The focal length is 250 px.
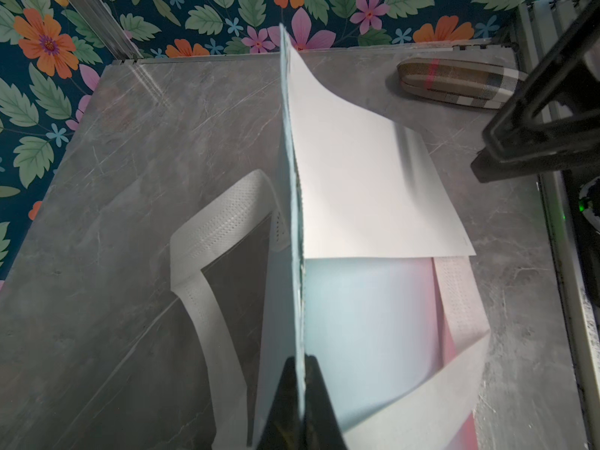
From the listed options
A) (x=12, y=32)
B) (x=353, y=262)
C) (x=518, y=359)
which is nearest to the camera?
(x=353, y=262)

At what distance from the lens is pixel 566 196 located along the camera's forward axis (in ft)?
0.931

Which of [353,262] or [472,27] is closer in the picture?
[353,262]

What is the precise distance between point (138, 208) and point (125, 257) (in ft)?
0.228

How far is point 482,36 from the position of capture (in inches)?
17.55

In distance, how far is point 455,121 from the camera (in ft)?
1.129

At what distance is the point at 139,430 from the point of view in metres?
0.274

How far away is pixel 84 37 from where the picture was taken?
0.490 metres

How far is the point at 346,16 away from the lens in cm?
44.8

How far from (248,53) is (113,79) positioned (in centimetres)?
26.4

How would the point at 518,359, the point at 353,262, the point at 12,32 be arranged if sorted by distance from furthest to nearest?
the point at 12,32 > the point at 518,359 > the point at 353,262

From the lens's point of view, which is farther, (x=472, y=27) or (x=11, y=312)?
(x=472, y=27)

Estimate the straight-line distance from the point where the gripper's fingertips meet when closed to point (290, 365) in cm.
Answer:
1.5

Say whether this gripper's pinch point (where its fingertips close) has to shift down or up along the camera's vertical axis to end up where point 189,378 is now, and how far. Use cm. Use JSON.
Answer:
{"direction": "down", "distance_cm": 11.1}

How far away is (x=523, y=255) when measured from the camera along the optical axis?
0.275m

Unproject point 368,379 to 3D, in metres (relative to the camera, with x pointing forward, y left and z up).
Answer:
(0.113, -0.031, -0.066)

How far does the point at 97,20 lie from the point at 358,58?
0.497 m

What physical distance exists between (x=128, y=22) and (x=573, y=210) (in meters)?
0.780

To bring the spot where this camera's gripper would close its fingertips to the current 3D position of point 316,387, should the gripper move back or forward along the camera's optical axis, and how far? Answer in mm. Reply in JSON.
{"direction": "back", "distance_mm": 20}

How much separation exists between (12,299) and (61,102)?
1.049 ft

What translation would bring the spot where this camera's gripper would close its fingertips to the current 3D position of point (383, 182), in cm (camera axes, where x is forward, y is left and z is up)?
(5.2, -4.6, 7.5)

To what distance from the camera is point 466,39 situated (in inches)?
17.82

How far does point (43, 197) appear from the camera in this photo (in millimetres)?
439

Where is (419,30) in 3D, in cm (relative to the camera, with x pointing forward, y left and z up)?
(45.2, -21.7, 32.9)

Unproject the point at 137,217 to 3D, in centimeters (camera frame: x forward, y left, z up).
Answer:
(37.1, 23.6, 1.0)

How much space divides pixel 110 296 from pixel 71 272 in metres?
0.079

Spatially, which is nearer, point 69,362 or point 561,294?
point 561,294
